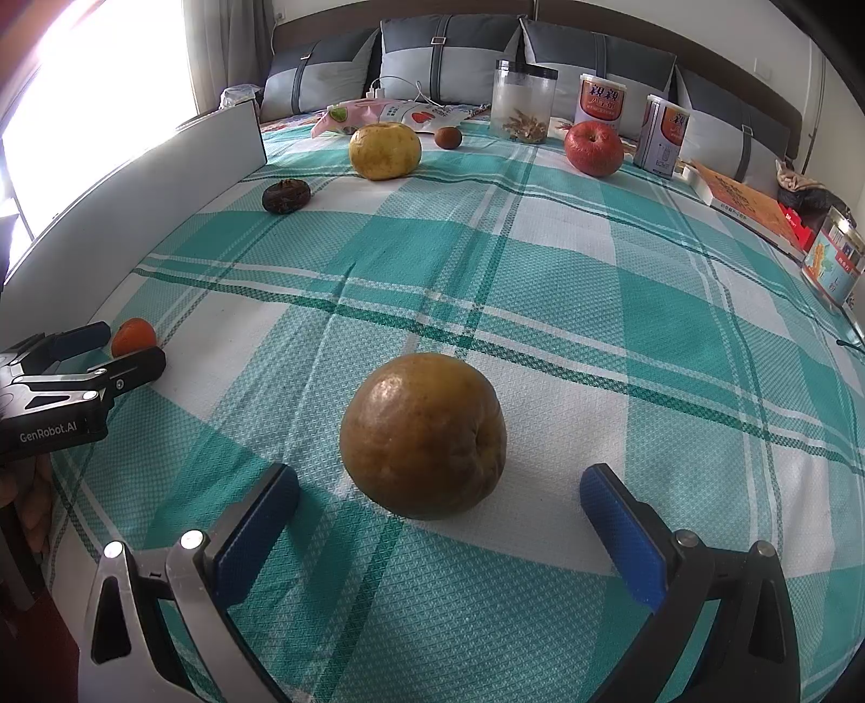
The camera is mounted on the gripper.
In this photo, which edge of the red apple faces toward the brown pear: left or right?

left

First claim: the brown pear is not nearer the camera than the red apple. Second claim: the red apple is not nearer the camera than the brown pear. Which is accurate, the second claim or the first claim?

the second claim

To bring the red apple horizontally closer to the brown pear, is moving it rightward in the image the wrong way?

yes

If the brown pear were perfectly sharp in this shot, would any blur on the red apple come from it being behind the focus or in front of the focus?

behind the focus

